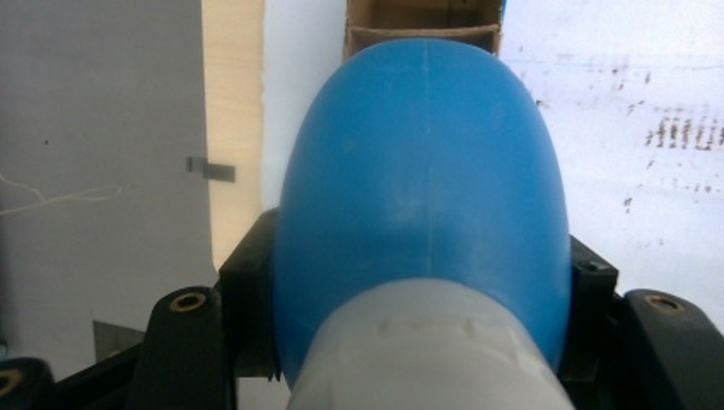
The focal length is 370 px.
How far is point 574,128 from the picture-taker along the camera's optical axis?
0.386 meters

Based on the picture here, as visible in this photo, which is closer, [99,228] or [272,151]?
[272,151]

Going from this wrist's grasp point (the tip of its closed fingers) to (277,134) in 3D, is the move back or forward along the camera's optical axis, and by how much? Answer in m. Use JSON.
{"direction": "forward", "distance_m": 0.332}

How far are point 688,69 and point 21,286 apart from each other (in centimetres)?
200.9

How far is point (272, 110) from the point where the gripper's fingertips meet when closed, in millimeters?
366

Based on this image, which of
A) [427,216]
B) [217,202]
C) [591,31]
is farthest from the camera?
[217,202]

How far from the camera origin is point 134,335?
1.402m

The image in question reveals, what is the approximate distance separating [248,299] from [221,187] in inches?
17.67

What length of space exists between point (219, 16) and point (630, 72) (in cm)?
44.9

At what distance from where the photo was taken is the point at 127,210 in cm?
126.1

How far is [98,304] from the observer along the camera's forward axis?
54.87 inches

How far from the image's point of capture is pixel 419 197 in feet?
0.219

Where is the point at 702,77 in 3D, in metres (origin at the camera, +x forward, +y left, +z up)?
(0.357, -0.330, 0.124)

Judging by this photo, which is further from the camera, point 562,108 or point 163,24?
point 163,24

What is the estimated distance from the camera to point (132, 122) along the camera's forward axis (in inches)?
46.24

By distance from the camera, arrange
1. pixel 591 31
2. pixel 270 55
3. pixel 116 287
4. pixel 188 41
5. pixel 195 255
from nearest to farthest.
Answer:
pixel 591 31, pixel 270 55, pixel 188 41, pixel 195 255, pixel 116 287

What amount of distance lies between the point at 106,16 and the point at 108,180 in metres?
0.511

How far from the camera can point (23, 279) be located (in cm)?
141.9

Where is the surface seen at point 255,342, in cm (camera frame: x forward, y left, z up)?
(7.5, 2.2, -2.8)

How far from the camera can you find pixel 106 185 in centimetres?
124.9

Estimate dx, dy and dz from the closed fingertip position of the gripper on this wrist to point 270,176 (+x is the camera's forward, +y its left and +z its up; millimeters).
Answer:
(347, 123, 43)

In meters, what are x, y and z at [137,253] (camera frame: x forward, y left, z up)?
(1.299, 0.793, -0.170)

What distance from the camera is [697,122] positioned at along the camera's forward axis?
1.204ft

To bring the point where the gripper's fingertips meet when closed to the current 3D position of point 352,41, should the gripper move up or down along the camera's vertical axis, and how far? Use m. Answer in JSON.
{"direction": "up", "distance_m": 0.116}

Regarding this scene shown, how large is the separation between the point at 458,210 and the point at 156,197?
4.445 feet

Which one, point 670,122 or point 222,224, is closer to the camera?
point 670,122

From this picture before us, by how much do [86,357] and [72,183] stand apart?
72.7 centimetres
